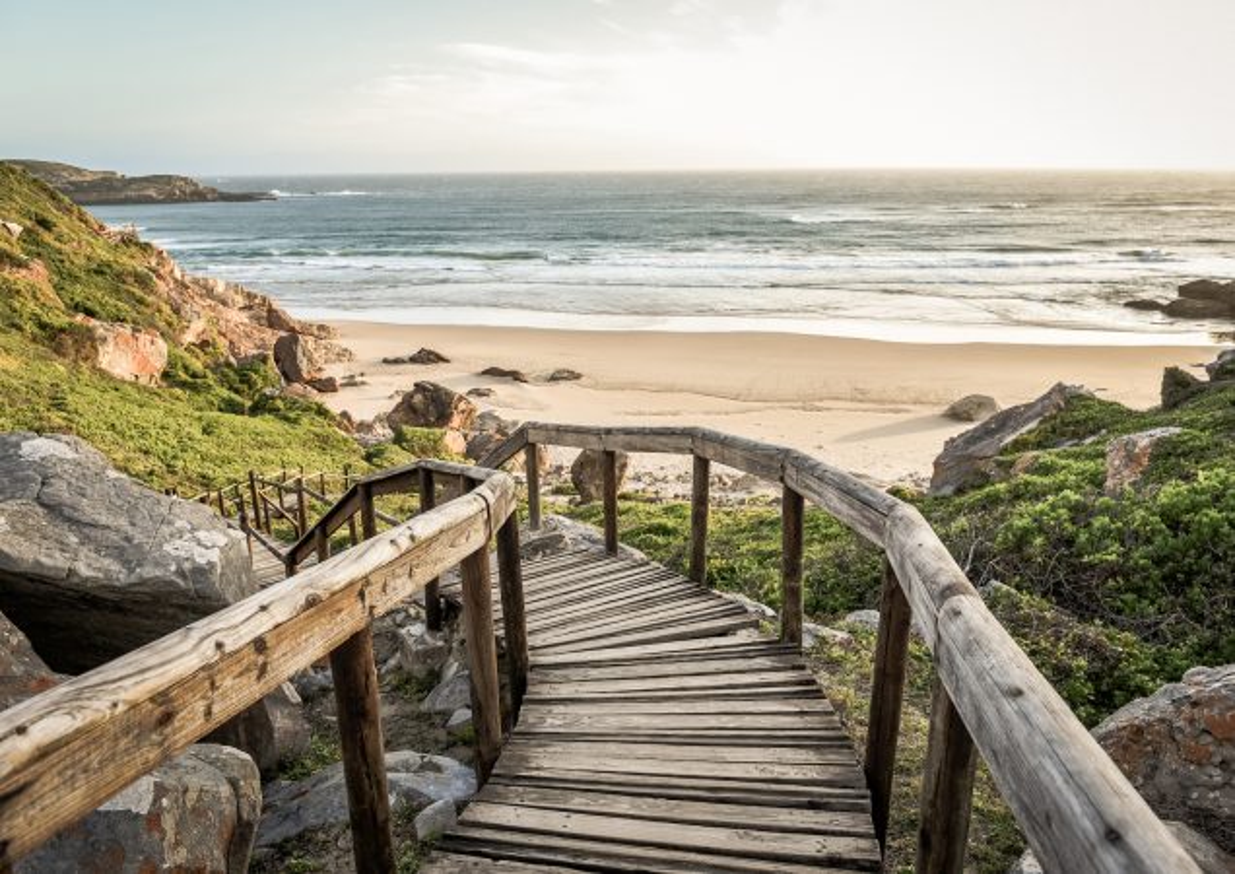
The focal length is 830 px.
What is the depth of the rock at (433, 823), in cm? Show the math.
Edges: (415, 834), (457, 805)
Real span ≈ 22.8 cm
Span in the image = √((457 - 415)² + (834 - 805)²) = 51 px
Depth = focal length × real span / span in the image = 830 × 22.8 / 51 = 371.1 cm
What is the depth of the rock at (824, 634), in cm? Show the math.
Edges: (802, 638), (853, 638)
Real span ≈ 35.8 cm
Span in the image = 853 - 802 = 51 px
Depth = focal length × real span / span in the image = 830 × 35.8 / 51 = 582.6 cm
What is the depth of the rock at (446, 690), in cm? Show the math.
Edges: (421, 705), (470, 686)
Real span ≈ 34.2 cm
Span in the image = √((470 - 421)² + (705 - 686)²) = 53 px
Depth = focal length × real span / span in the image = 830 × 34.2 / 53 = 535.6 cm
